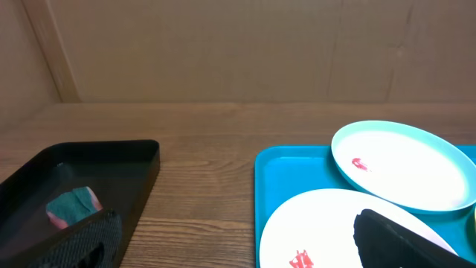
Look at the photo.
Query: The white plate at pixel (309, 224), left of the hand or right of it?
Result: Should be right.
Query: Looking at the gripper, is the tray at pixel (294, 168) off to its left or its right?
Result: Going by the photo, right.
Query: you need to point at the white plate at pixel (309, 224) - up or down in your camera picture?
Result: Down.
